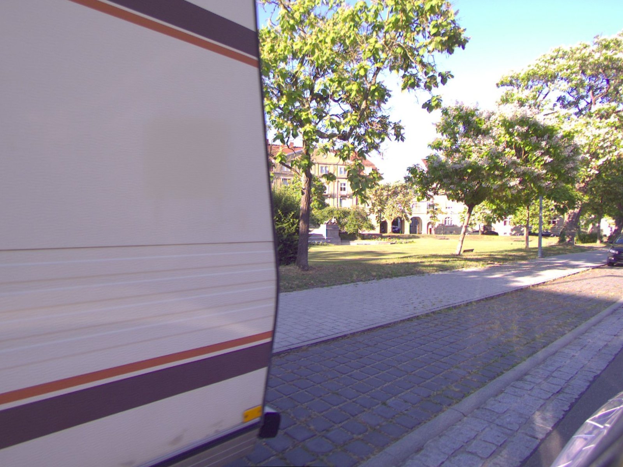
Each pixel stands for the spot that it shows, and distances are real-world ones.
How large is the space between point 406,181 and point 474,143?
3337 millimetres

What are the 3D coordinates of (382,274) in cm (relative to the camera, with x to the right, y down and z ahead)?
(192, 106, 1062)

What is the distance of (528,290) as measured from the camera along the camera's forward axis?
32.3 feet

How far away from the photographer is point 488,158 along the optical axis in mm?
13887

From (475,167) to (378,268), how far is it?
5.94m

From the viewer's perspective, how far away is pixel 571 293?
9.59 metres

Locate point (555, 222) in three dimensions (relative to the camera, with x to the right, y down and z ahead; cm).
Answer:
(4755, -211, 7873)

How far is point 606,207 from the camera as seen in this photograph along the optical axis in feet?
155

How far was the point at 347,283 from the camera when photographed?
9.32 metres

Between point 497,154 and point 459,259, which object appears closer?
point 497,154

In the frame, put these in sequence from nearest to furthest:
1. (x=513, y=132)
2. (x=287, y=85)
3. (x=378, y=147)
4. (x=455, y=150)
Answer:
(x=287, y=85)
(x=378, y=147)
(x=513, y=132)
(x=455, y=150)

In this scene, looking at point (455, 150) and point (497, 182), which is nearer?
point (497, 182)

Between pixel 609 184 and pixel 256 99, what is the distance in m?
45.9

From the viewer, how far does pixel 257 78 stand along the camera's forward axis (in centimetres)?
132

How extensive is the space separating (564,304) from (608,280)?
5.20m

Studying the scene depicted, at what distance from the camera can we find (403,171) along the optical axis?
1774cm

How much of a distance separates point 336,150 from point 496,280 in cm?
577

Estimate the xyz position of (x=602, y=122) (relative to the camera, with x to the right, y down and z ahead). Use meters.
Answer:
(20.15, -7.45, 27.99)

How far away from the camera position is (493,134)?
48.4 ft

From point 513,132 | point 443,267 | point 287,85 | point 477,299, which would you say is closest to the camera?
point 287,85

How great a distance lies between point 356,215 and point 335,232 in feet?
22.9

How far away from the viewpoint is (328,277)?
967 cm

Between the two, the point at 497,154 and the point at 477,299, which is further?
the point at 497,154
